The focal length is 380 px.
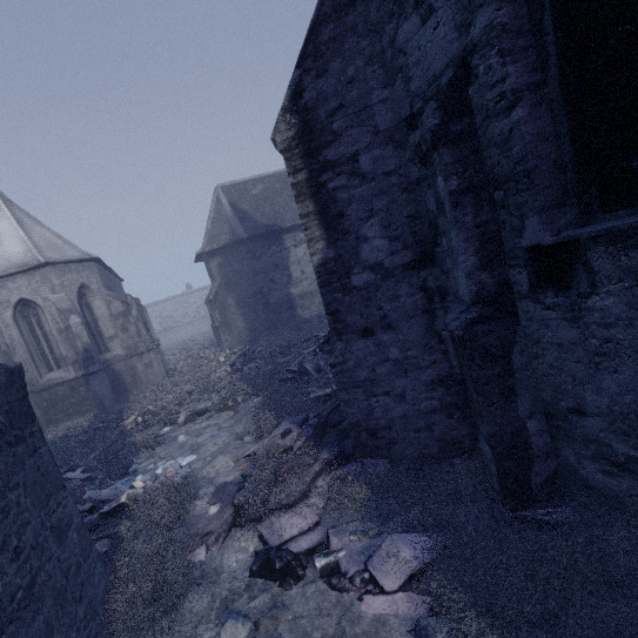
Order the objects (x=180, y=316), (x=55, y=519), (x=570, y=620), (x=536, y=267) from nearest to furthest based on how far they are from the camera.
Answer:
(x=570, y=620)
(x=536, y=267)
(x=55, y=519)
(x=180, y=316)

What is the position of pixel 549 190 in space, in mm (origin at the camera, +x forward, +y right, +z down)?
(3283, 1888, -1046)

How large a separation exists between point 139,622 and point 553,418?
4.84 m

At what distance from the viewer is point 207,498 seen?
6.35 metres

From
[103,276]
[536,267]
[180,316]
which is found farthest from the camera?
[180,316]

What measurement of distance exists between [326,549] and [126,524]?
10.7ft

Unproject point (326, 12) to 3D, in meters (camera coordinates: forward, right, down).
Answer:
(4.39, 0.06, -3.43)

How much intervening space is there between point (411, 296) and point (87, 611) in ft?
16.3

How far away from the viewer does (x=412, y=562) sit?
3.48 meters

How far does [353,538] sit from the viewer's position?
4137mm

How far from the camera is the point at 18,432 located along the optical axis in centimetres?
369

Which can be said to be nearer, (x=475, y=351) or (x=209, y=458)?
(x=475, y=351)

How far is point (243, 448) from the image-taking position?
8162 millimetres

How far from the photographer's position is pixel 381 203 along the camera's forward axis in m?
4.66

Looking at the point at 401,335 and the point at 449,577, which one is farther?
the point at 401,335

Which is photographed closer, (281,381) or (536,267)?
(536,267)

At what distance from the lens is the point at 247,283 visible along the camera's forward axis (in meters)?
25.6

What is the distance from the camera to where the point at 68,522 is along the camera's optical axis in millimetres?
3946

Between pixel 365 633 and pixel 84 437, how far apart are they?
12.7m

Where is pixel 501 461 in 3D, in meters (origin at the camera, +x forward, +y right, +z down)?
(3.93, 1.86, 1.47)

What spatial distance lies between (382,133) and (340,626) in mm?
5112

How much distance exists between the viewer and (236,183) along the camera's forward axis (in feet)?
91.7

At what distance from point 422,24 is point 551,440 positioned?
13.7ft
